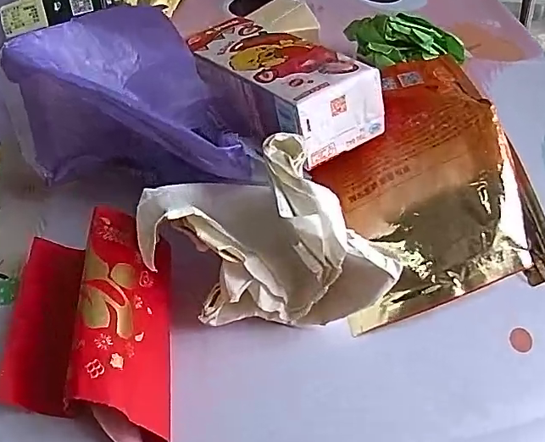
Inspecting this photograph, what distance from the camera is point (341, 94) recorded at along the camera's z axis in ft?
0.873

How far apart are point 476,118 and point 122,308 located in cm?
22.5

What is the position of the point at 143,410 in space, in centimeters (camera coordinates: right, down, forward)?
(-5.4, 8.1, 20.9)

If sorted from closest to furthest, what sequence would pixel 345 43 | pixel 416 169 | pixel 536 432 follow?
pixel 536 432 < pixel 416 169 < pixel 345 43

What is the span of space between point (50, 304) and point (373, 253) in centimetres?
16.9

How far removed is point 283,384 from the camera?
0.229 metres

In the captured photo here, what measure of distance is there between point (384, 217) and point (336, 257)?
0.219 ft

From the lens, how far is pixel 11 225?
0.299 metres

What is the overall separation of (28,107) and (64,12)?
186 millimetres

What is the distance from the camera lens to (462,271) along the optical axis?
26.2 centimetres

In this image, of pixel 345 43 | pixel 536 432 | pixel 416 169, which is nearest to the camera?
pixel 536 432

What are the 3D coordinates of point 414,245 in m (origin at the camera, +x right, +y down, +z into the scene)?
(0.076, 0.011, 0.269)

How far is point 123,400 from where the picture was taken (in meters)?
0.205

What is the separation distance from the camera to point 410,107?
11.96 inches

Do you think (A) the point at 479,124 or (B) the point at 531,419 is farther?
(A) the point at 479,124

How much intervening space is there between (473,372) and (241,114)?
0.613 ft

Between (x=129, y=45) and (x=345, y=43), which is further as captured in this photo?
(x=345, y=43)

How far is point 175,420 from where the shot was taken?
21.8 centimetres

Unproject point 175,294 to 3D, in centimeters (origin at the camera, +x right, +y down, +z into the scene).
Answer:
(-5.0, 3.8, 26.3)

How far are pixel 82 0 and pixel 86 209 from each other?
0.787 feet

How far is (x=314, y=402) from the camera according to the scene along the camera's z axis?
22.3cm

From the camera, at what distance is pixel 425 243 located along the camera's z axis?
0.269 metres

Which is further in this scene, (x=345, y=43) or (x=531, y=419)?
(x=345, y=43)
